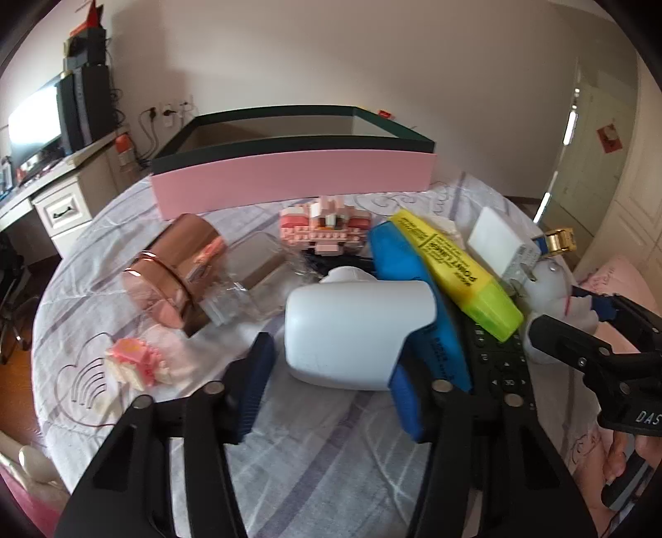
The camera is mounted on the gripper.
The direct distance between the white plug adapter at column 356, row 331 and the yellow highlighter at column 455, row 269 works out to seventy-five millimetres.
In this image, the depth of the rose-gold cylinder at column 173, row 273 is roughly one hundred ten millimetres.
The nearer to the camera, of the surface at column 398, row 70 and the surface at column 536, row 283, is the surface at column 536, row 283.
